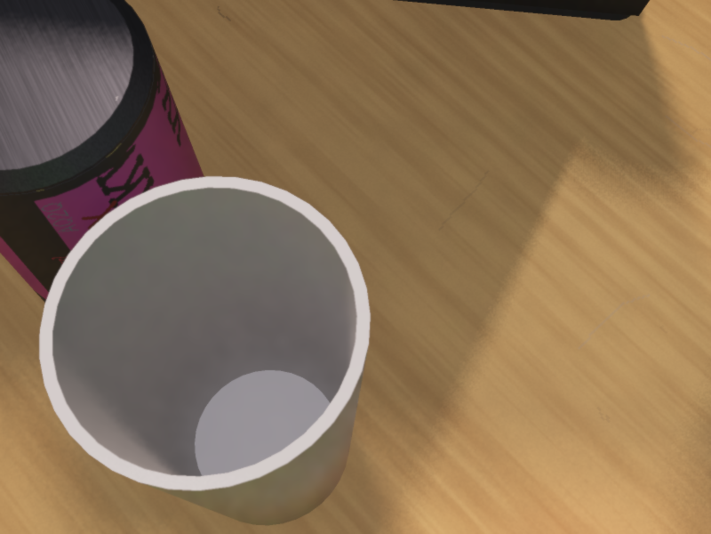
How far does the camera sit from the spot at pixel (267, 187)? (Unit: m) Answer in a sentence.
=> The depth is 0.250 m.
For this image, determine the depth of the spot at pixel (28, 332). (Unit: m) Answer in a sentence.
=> I'd say 0.360 m.
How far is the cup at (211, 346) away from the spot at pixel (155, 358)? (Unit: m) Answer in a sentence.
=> They're about 0.027 m apart.
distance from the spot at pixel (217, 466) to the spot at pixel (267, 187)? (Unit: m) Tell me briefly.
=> 0.121 m
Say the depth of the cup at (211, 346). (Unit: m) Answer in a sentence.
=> Its depth is about 0.320 m.
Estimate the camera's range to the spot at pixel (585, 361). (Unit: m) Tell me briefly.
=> Roughly 0.345 m.
